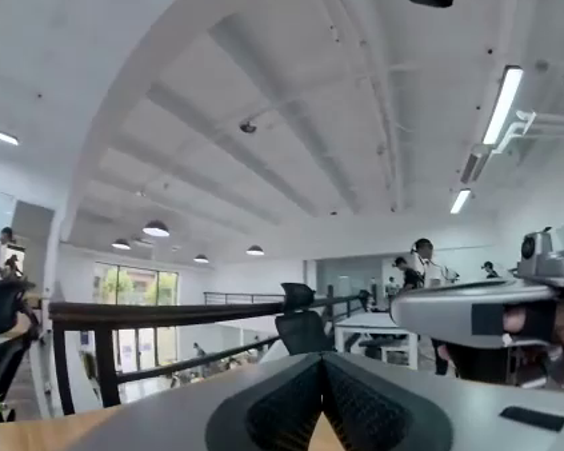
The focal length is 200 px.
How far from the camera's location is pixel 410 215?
5111mm

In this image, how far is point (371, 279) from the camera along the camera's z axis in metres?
5.30

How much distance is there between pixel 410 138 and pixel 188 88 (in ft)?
11.47

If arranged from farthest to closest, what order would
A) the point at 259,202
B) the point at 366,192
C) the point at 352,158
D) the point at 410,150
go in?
the point at 259,202 > the point at 366,192 > the point at 352,158 > the point at 410,150

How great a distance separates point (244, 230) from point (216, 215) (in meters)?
1.21

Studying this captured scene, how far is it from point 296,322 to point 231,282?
5981 mm

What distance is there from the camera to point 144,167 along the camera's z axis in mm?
4105

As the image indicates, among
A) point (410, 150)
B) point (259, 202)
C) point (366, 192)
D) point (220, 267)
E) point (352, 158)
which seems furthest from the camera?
point (220, 267)

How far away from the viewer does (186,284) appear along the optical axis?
21.934 feet

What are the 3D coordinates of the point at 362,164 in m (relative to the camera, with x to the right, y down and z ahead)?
(1.652, -1.332, 4.025)

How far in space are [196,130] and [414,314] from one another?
391.7cm

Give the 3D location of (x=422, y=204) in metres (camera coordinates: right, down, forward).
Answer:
(3.942, -0.710, 4.920)

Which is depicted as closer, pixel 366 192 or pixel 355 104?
pixel 355 104

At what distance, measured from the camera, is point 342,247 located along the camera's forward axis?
583.2 centimetres

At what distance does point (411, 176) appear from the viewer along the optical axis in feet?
12.74

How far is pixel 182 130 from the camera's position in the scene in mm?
3412

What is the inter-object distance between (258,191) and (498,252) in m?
6.69

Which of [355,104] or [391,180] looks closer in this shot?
[355,104]

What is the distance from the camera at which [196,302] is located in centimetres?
652.0

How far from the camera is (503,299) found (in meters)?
0.06

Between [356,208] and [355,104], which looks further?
[356,208]

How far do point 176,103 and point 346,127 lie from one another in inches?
106.90

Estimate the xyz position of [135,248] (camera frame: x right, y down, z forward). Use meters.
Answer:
(-4.724, 0.606, 5.924)
